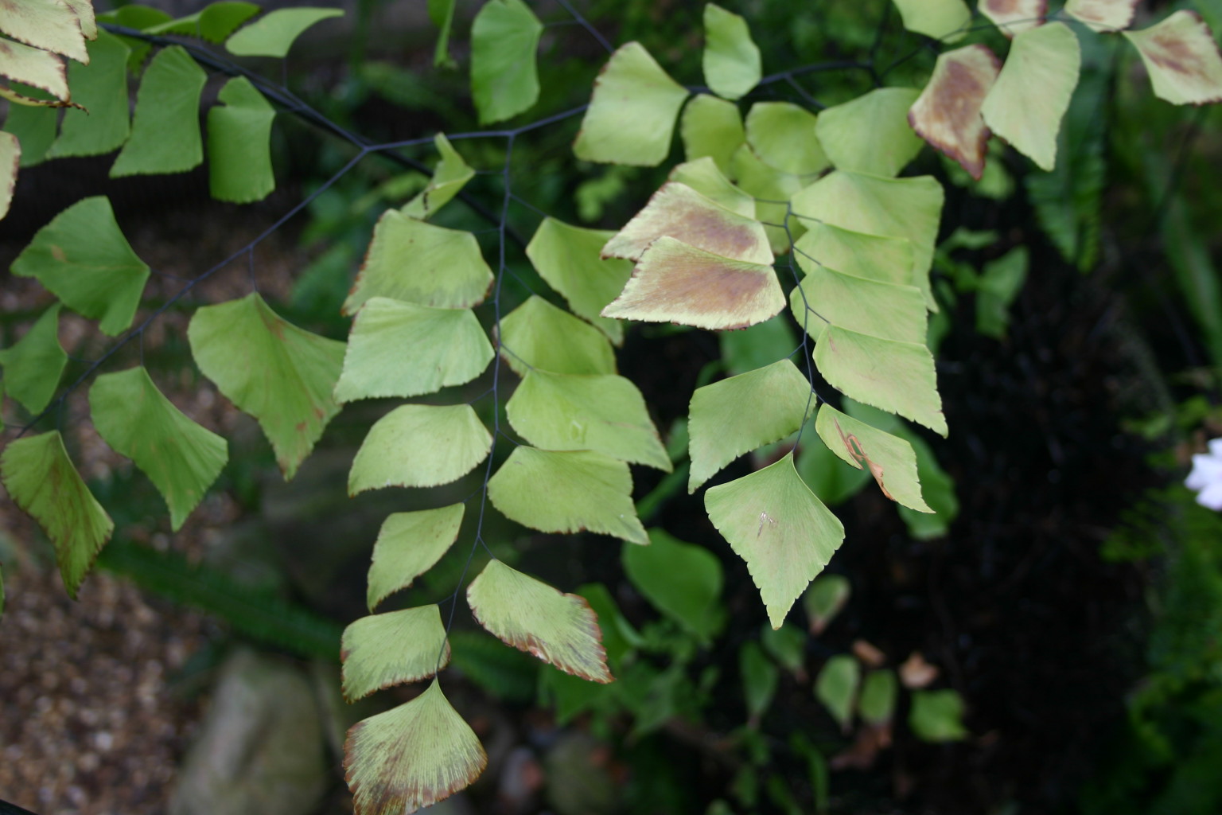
Estimate the distance from the camera to the green leaflet @ (273, 374).
Answer: about 9 inches
Checking: how far is the green leaflet @ (273, 374) from the surface at (726, 145)?
Answer: about 5 inches
Which is the far one, the surface at (726, 145) or the surface at (418, 419)?
Answer: the surface at (726, 145)
Report the depth value at the surface at (73, 277).
Answer: about 9 inches
